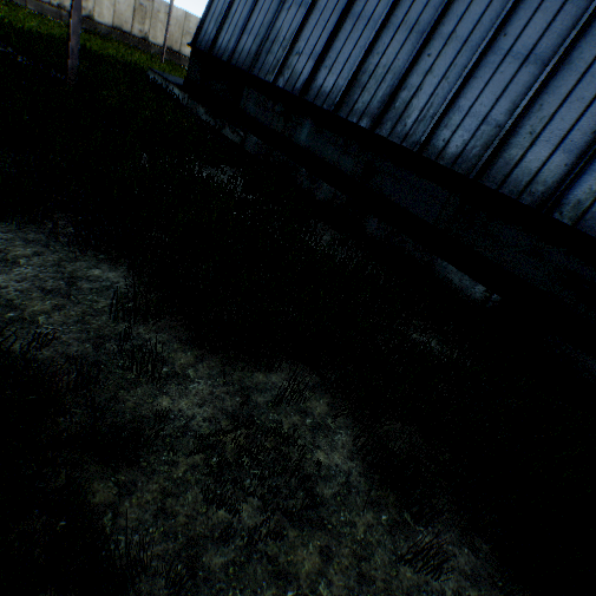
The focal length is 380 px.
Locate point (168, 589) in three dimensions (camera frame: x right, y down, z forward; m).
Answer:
(-0.73, 1.64, 2.14)

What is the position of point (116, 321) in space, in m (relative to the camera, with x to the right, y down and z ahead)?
(-1.81, 0.23, 3.76)

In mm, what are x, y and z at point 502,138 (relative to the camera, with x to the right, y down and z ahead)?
(3862, -3021, 7104)

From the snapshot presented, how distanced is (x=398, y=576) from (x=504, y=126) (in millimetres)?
7613

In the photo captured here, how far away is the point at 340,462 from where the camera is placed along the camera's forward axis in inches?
130

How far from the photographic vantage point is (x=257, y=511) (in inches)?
106

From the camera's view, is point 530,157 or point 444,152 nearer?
point 530,157

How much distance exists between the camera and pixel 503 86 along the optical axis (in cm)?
725

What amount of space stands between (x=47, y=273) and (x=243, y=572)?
11.3ft

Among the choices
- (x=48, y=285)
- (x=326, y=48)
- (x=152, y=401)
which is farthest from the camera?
(x=326, y=48)

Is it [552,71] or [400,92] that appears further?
[400,92]

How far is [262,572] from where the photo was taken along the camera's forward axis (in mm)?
2376

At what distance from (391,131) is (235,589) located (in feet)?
29.2

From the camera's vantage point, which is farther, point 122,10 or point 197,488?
point 122,10

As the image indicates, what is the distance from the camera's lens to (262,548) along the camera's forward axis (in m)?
2.50

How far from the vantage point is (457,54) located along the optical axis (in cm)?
791

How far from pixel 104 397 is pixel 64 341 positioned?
725mm

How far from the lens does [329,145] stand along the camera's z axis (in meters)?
10.0

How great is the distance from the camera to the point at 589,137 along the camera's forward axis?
629 cm

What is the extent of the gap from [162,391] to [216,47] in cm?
1453

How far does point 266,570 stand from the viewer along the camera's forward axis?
2.39 m

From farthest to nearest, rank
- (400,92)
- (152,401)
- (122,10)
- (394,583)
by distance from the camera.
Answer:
(122,10), (400,92), (152,401), (394,583)

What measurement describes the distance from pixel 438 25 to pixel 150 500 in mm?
10165
